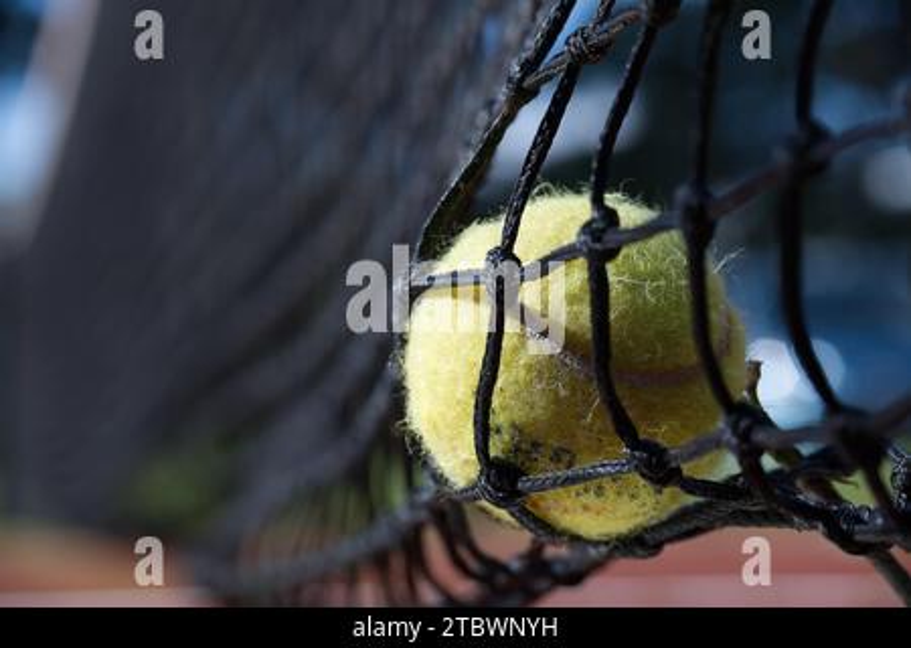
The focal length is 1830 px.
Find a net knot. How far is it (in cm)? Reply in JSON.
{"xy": [695, 213], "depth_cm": 31.3}
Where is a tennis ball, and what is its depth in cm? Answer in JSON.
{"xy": [559, 387], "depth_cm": 36.5}
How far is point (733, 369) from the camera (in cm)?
37.7
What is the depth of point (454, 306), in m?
0.382
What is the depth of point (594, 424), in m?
0.367
